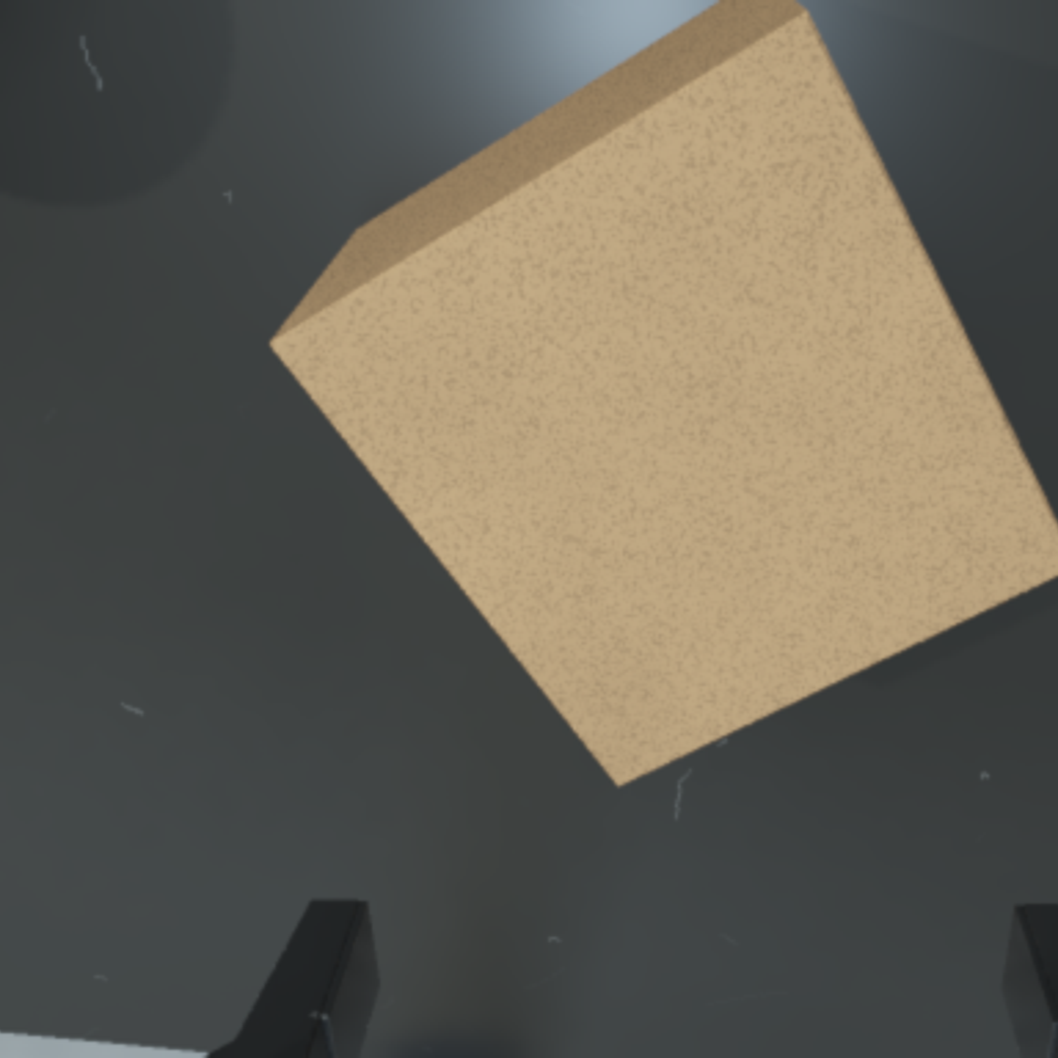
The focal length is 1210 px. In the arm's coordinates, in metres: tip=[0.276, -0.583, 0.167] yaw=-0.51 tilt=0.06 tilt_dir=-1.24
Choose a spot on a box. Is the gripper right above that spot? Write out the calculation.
Box: at (681, 392)
Spot straight below the gripper: (662, 462)
Gap right in the image: about 0.004 m
Gap up in the image: about 0.015 m
Image right, in the arm's axes = (cos(yaw), sin(yaw)) = (cos(-0.51), sin(-0.51)) = (0.873, -0.488)
Image up, in the arm's axes = (-sin(yaw), cos(yaw)) = (0.488, 0.873)
Move = gap right * image right + gap up * image up = 0.004 * (0.873, -0.488) + 0.015 * (0.488, 0.873) = (0.011, 0.011) m
Goal = tip + move = (0.276, -0.583) + (0.011, 0.011) = (0.287, -0.572) m
Length of the move = sqrt(0.011^2 + 0.011^2) = 0.016 m
Lined up (within 0.02 m)? 0.016 < 0.02, so yes
